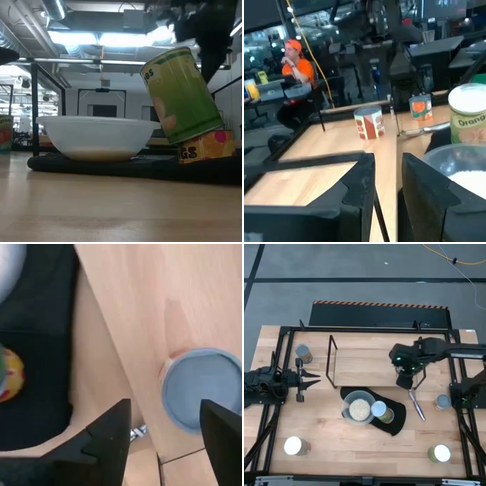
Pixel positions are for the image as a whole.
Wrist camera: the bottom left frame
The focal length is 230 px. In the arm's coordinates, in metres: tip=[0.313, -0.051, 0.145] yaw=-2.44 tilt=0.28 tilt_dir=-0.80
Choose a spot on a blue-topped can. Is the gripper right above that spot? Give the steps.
Blue-topped can: pixel (206, 388)
Where the gripper would land: (162, 390)
Offset right in the image: about 0.031 m
Offset up in the image: about 0.001 m
Image right, in the arm's axes = (cos(yaw), sin(yaw)) = (cos(-2.44), sin(-2.44)) = (-0.764, -0.645)
Image up, in the arm's axes = (-sin(yaw), cos(yaw)) = (0.645, -0.764)
Move = offset right * image right + offset up * image up = 0.031 * (-0.764, -0.645) + 0.001 * (0.645, -0.764) = (-0.023, -0.021) m
New position = tip + move = (0.313, -0.051) + (-0.023, -0.021) = (0.290, -0.072) m
Distance to move = sqrt((-0.023)^2 + (-0.021)^2) = 0.031 m
Lined up (within 0.02 m)? 0.031 >= 0.02, so no
